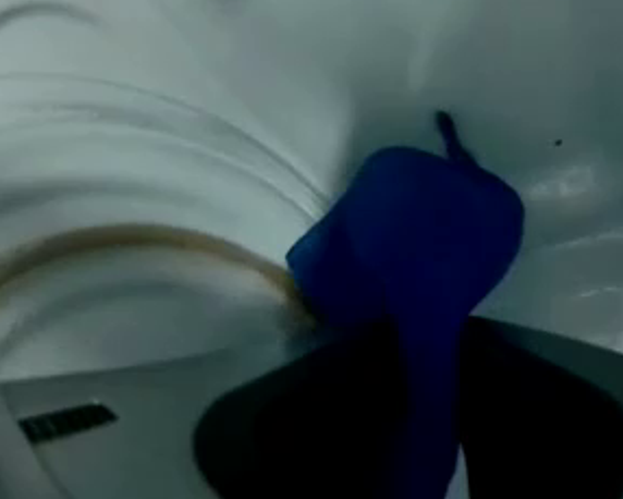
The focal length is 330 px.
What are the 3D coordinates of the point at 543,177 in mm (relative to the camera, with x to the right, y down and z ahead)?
(126, -35, 149)

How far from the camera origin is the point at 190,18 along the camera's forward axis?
0.357 ft

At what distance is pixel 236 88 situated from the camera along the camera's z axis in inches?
5.17

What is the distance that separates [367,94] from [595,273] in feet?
0.583

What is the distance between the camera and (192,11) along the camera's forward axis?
10.7 cm

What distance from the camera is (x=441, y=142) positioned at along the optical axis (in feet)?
0.492

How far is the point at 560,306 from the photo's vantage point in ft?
0.575

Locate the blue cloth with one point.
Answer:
[412, 256]

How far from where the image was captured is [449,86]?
12.2 centimetres

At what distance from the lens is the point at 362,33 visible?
110mm

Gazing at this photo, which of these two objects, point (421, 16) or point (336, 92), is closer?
point (421, 16)

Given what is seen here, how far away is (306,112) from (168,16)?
6.9cm

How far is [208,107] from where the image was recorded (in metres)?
0.130

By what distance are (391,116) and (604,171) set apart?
0.123 meters

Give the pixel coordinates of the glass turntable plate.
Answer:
(79, 264)

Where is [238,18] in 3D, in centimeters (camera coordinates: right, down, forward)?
(-3.3, -8.4, 10.9)

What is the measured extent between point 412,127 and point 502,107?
0.148ft

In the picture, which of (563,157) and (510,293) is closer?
(563,157)

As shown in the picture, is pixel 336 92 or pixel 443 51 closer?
pixel 443 51
